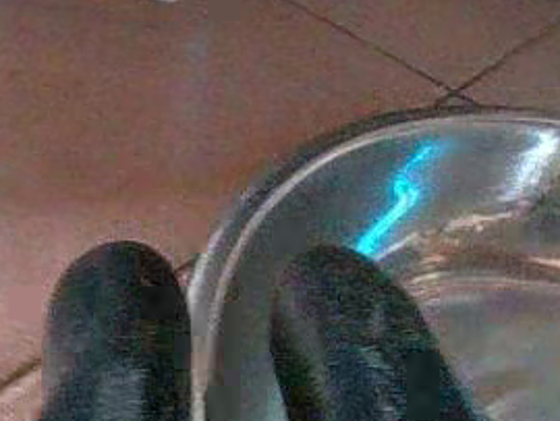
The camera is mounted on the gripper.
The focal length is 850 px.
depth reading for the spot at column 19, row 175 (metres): 0.182
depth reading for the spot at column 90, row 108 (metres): 0.205
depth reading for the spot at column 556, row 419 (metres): 0.173
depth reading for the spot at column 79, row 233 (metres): 0.174
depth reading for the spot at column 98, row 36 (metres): 0.229
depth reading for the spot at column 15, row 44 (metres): 0.217
